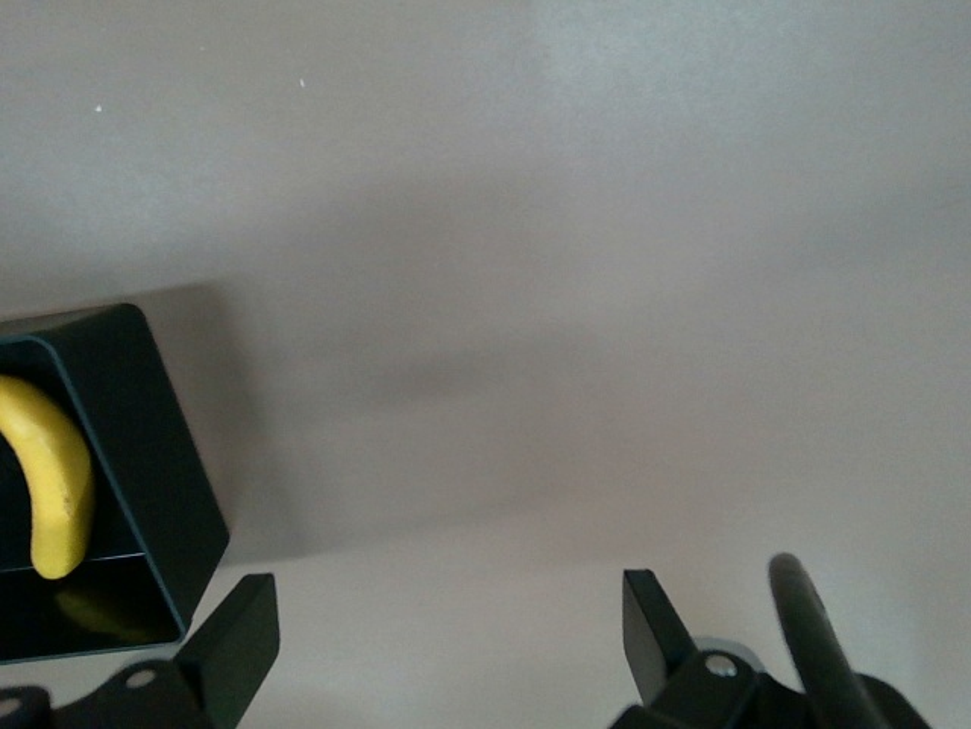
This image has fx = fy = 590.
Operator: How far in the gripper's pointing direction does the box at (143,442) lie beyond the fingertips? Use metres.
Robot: 0.234 m
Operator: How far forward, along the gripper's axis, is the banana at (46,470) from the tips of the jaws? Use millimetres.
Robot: 277 mm
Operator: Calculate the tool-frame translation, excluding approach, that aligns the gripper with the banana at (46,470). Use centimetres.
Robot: 32.3 cm to the left, 5.0 cm down
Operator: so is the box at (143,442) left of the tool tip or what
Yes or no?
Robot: yes
